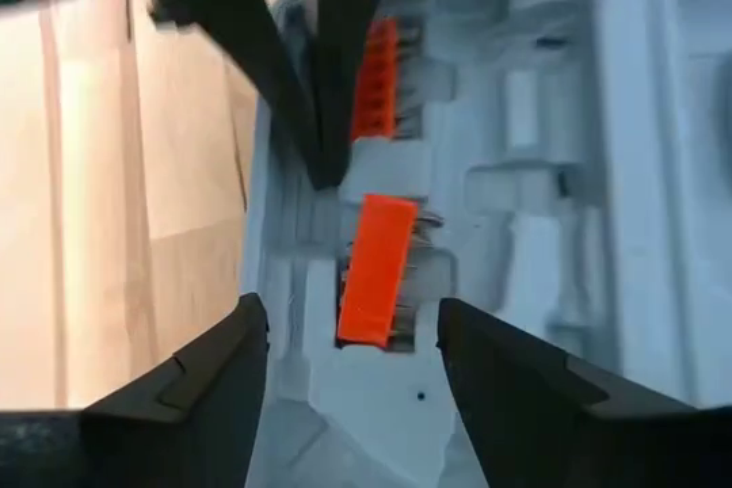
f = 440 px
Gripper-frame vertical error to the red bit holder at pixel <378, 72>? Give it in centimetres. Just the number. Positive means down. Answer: -5.9
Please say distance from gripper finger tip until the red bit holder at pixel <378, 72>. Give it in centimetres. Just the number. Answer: 9.6
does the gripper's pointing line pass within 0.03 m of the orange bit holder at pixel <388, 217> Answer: Yep.
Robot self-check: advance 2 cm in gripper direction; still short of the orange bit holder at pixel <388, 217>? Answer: Yep.
